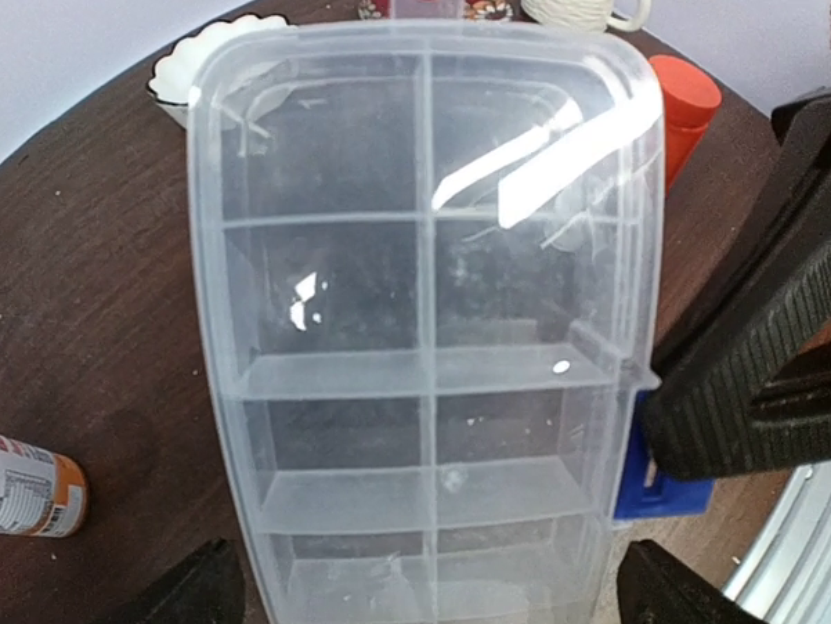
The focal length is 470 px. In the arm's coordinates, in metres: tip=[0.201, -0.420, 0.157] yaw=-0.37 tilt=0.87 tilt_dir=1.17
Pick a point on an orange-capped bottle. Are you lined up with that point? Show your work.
Orange-capped bottle: pixel (685, 104)
Where the gripper would land if lowered straight down: (418, 554)
Error right in the picture ≈ 0.146 m
Error up in the picture ≈ 0.222 m
Picture right, in the arm's axes = (cos(yaw), sin(yaw)) = (cos(-0.37), sin(-0.37)) = (0.932, -0.362)
Picture up, in the arm's axes = (-sin(yaw), cos(yaw)) = (0.362, 0.932)
Move = error right * picture right + error up * picture up = 0.146 * (0.932, -0.362) + 0.222 * (0.362, 0.932) = (0.216, 0.154) m
Goal = tip + move = (0.201, -0.420) + (0.216, 0.154) = (0.417, -0.266) m
Distance to move = sqrt(0.216^2 + 0.154^2) = 0.265 m
Lined up (within 0.02 m)? 0.265 >= 0.02, so no
